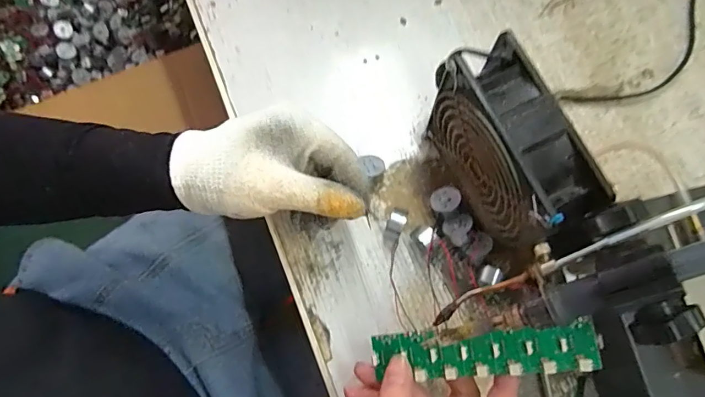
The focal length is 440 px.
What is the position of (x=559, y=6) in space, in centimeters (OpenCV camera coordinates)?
(19.2, -17.7, 40.0)

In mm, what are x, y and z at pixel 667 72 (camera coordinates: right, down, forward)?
(280, -112, 379)

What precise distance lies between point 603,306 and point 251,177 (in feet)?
0.67

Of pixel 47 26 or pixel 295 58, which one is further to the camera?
pixel 47 26

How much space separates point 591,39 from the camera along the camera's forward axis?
0.39 meters

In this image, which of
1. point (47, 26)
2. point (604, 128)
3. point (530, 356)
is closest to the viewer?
point (530, 356)

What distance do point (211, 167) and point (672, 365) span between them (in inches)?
12.16

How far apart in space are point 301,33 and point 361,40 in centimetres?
5.3

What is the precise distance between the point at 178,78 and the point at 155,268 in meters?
0.26

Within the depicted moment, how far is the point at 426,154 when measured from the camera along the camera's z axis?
370mm

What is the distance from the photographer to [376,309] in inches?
13.38

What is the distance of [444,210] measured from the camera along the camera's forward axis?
34.0cm

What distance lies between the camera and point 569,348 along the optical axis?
256mm

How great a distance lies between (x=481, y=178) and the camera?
0.30 meters

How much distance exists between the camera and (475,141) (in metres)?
0.28

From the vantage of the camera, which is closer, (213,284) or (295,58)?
(295,58)

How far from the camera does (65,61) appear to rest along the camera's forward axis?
638 mm

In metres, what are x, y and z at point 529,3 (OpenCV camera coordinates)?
(0.163, -0.180, 0.401)

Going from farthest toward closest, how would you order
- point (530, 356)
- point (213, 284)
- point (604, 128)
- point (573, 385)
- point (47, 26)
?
point (47, 26), point (213, 284), point (604, 128), point (573, 385), point (530, 356)

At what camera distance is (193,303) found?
0.46 m

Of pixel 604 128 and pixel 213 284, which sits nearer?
pixel 604 128

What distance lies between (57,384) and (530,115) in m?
0.36

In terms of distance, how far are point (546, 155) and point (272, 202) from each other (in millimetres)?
166
